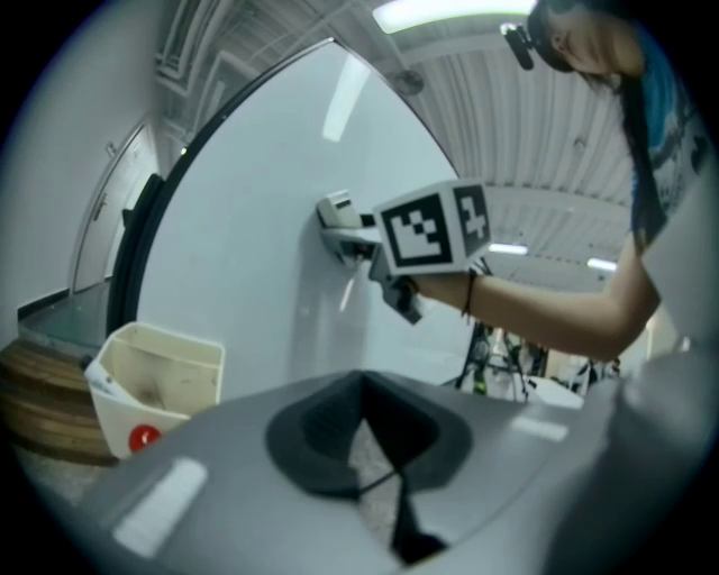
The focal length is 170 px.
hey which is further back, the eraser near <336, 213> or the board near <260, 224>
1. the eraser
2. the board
1. the eraser

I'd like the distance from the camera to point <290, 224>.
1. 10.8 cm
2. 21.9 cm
2. 21.9 cm

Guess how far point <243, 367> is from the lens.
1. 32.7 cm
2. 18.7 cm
2. 18.7 cm

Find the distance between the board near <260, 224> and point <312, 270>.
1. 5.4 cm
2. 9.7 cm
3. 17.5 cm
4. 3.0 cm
2. 9.7 cm

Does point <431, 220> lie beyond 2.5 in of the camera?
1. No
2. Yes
2. Yes

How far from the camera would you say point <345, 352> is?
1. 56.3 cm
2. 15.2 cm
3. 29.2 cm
3. 29.2 cm

